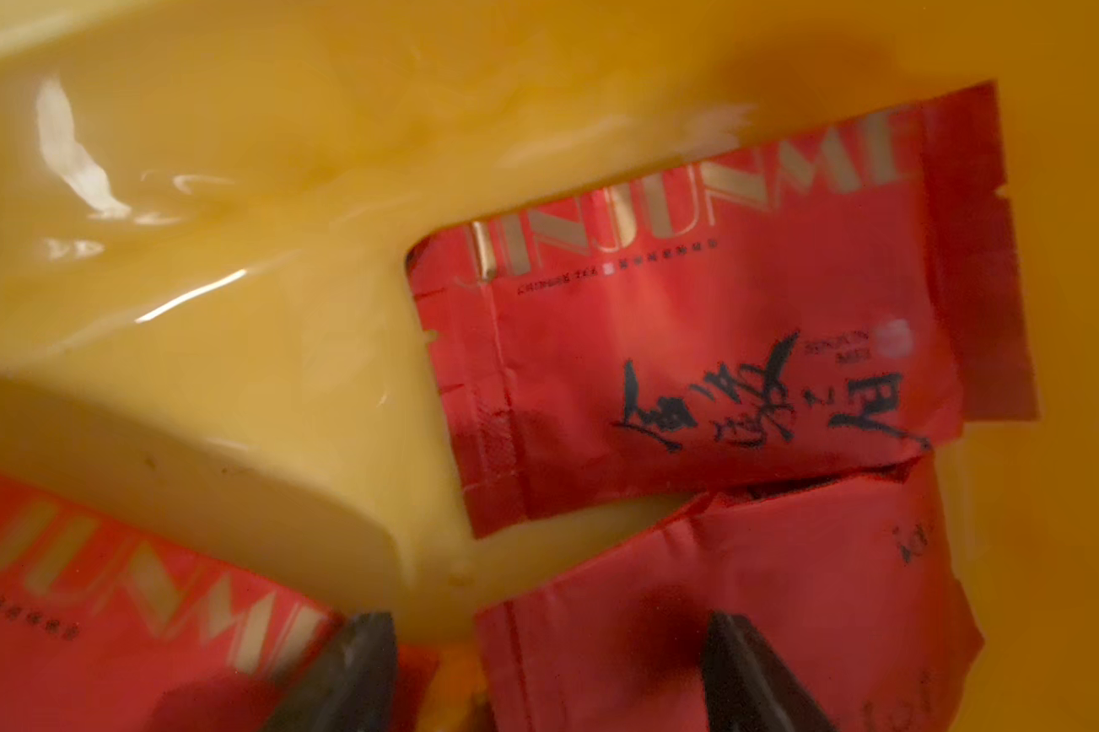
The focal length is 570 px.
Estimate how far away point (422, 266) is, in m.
0.10
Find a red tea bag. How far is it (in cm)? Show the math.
Location: (749, 317)
Opposite edges: (442, 401), (1015, 254)
Size in pixels = sqrt((1015 - 442)**2 + (401 - 254)**2) = 592 px
Real size ~ 9.7 cm
Distance = focal length * real size / size in pixels = 570 * 9.7 / 592 = 9.3 cm
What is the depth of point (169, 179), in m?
0.08
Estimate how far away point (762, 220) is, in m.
0.09
